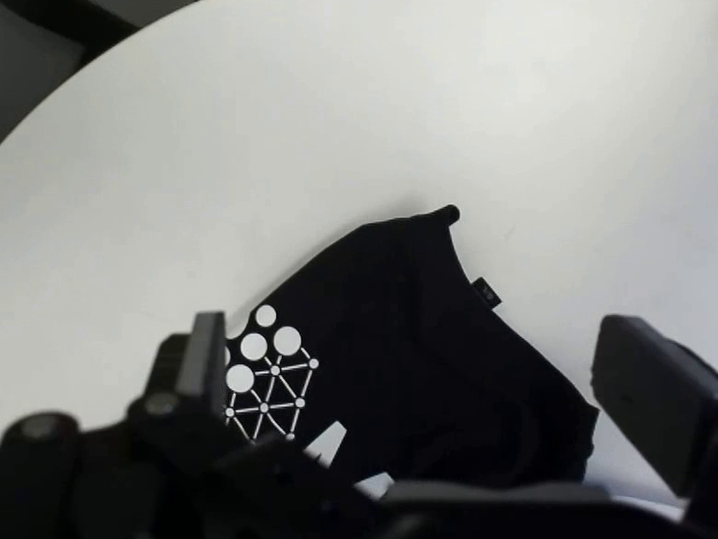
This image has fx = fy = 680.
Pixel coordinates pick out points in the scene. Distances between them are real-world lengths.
Please compute the straight-line distance between point (x=8, y=346) and point (x=227, y=161). 24.8 centimetres
Estimate the distance between the camera and point (x=8, y=346). 54.2 centimetres
From this vantage point, how far off is point (x=75, y=98)? 52.2 centimetres
